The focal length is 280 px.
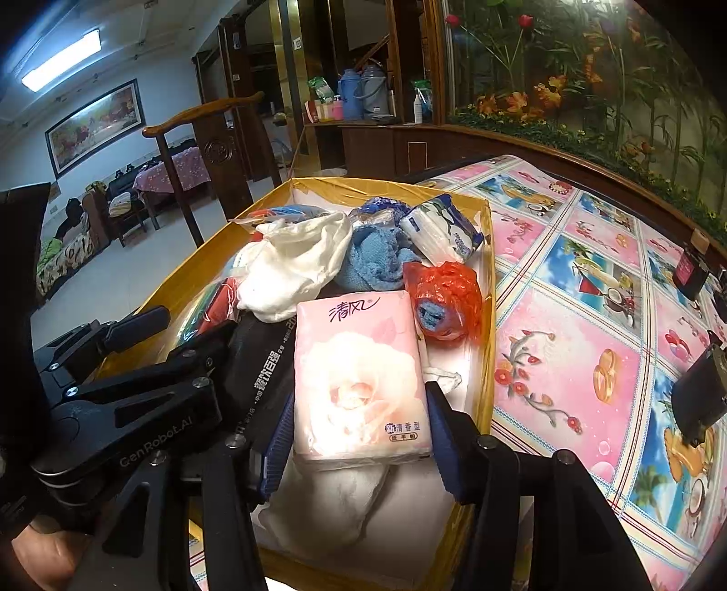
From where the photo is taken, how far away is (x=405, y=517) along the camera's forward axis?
4.15 inches

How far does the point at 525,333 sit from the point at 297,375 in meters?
0.16

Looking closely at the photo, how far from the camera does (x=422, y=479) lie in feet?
0.39

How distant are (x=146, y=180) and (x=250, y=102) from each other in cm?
265.0

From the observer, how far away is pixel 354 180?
292mm

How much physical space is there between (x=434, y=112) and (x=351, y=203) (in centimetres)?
131.9

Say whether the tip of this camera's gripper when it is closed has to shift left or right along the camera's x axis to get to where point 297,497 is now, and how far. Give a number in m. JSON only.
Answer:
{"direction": "left", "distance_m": 0.029}

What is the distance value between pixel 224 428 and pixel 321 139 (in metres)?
2.15

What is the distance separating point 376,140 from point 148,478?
1641mm

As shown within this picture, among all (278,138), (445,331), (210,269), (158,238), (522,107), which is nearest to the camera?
(445,331)

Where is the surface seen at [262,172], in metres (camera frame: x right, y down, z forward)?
(-1.185, -1.731, 2.971)

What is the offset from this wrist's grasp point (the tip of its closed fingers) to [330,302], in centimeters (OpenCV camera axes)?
(-1.4, -4.2, 0.0)

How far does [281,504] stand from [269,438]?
0.05 metres

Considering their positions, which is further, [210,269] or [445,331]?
[210,269]

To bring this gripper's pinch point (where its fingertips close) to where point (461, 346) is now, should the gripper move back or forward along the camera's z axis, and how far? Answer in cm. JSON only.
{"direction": "forward", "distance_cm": 3.9}

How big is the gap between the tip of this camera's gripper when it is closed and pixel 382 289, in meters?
0.07

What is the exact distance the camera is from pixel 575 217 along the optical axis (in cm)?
31.6

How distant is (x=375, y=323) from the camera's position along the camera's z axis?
0.12 m

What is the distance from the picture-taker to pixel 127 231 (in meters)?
2.64

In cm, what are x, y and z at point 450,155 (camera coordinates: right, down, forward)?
(48.1, -82.9, 123.2)

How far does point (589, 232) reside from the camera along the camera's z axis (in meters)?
0.28

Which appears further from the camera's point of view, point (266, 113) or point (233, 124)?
point (266, 113)

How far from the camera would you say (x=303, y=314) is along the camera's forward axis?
0.13 metres

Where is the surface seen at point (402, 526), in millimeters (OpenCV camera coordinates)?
(21, 100, 102)

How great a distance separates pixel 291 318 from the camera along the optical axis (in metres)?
0.15

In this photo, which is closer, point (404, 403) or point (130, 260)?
point (404, 403)

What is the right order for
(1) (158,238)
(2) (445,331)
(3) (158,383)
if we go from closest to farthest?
(3) (158,383), (2) (445,331), (1) (158,238)
